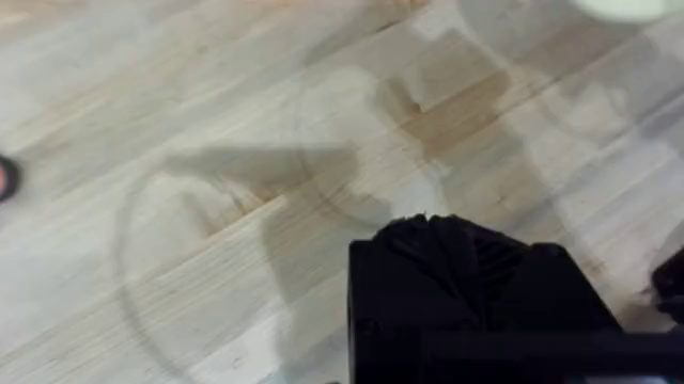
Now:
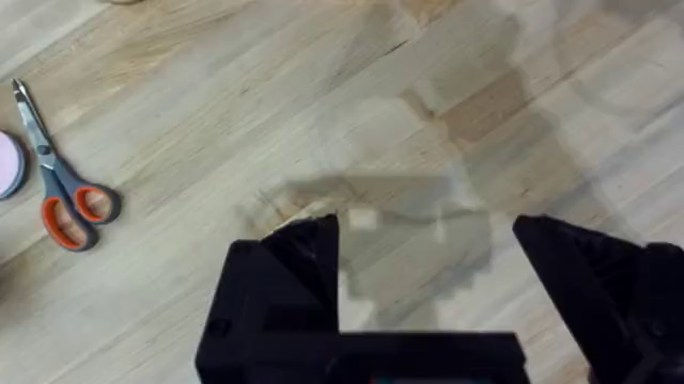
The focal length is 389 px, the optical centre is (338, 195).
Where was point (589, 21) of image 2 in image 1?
[571, 33]
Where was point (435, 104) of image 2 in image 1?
[422, 97]
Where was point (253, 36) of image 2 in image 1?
out of view
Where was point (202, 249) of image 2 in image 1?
[135, 243]
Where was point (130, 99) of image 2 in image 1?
[39, 37]
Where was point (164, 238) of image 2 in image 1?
[81, 227]
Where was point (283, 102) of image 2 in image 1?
[252, 71]
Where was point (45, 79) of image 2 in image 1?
out of view
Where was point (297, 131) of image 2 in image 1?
[267, 108]
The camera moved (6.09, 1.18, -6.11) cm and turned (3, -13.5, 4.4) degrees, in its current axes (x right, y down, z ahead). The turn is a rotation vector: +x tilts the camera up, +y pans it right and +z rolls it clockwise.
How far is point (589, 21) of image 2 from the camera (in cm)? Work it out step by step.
Same point in image 1: (571, 33)
Lens distortion: small
With the camera's turn undone = (571, 33) rotated by (-3, 13.5, -4.4) degrees = (695, 4)
Shift in x = 695 - 589 = 106 px
Pixels from centre = 695 - 338 = 357 px
Depth = (focal length * move right - pixels from centre * move ahead) / shift = (389 * 6.09 - 357 * (-6.11)) / 106 = (2369.01 - (-2181.27)) / 106 = 4550.28 / 106 = 42.9 cm
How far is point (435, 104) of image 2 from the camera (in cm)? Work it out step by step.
Same point in image 1: (422, 97)
Lens distortion: small
With the camera's turn undone = (422, 97) rotated by (-3, 13.5, -4.4) degrees = (515, 101)
Shift in x = 515 - 435 = 80 px
Pixels from centre = 515 - 338 = 177 px
Depth = (focal length * move right - pixels from centre * move ahead) / shift = (389 * 6.09 - 177 * (-6.11)) / 80 = (2369.01 - (-1081.47)) / 80 = 3450.48 / 80 = 43.1 cm
